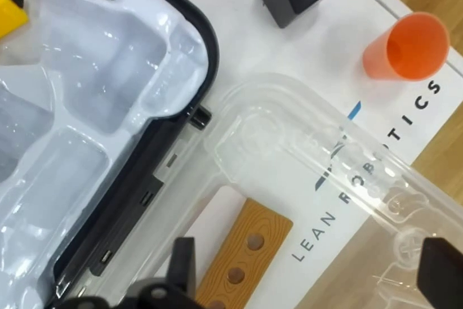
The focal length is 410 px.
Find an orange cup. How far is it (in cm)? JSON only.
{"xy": [405, 54], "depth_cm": 26.6}
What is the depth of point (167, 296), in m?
0.11
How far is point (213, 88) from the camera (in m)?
0.31
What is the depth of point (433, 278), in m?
0.15
